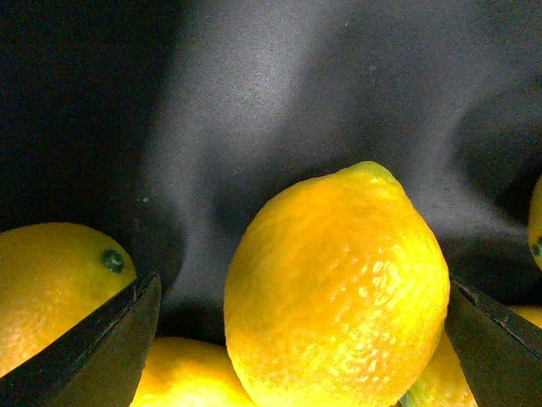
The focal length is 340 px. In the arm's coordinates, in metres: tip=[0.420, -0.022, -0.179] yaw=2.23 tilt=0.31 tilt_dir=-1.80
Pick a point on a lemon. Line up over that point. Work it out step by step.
Lemon: at (337, 292)
Where the gripper would land: (297, 283)
Gap right in the image ~ 0.011 m
Gap up in the image ~ 0.008 m, ignoring height (the point only appears below the landing spot because of the viewpoint)
Image right, in the arm's axes = (cos(yaw), sin(yaw)) = (cos(2.23), sin(2.23)) = (-0.612, 0.790)
Image up, in the arm's axes = (-sin(yaw), cos(yaw)) = (-0.790, -0.612)
Move = gap right * image right + gap up * image up = 0.011 * (-0.612, 0.790) + 0.008 * (-0.790, -0.612) = (-0.013, 0.004) m
New position = tip + move = (0.420, -0.022) + (-0.013, 0.004) = (0.407, -0.018) m
Length of the move = sqrt((-0.013)**2 + 0.004**2) = 0.014 m
Lined up to begin with (within 0.02 m)? 0.014 < 0.02, so yes
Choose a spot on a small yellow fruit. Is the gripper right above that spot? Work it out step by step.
Small yellow fruit: at (187, 372)
Where the gripper would land: (297, 283)
Gap right in the image ~ -0.041 m
Gap up in the image ~ -0.046 m
Image right, in the arm's axes = (cos(yaw), sin(yaw)) = (cos(2.23), sin(2.23)) = (-0.612, 0.790)
Image up, in the arm's axes = (-sin(yaw), cos(yaw)) = (-0.790, -0.612)
Move = gap right * image right + gap up * image up = -0.041 * (-0.612, 0.790) + (-0.046) * (-0.790, -0.612) = (0.061, -0.004) m
New position = tip + move = (0.420, -0.022) + (0.061, -0.004) = (0.481, -0.026) m
Length of the move = sqrt(0.061**2 + (-0.004)**2) = 0.061 m
Lined up (within 0.02 m)? 0.061 >= 0.02, so no
